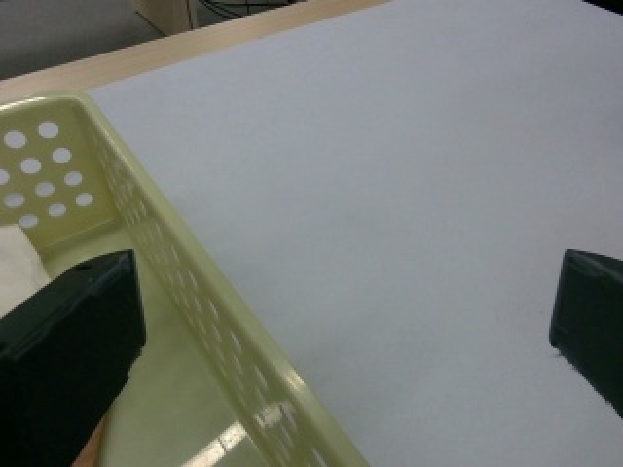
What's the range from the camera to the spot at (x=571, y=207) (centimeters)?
28.7 centimeters
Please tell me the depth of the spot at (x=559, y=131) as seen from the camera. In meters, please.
0.344 meters
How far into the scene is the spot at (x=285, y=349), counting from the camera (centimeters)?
21.1 centimeters
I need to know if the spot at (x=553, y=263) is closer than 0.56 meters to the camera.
Yes
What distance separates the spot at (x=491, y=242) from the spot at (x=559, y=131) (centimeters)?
15.1 centimeters
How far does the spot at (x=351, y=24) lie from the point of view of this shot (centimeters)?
46.3 centimeters
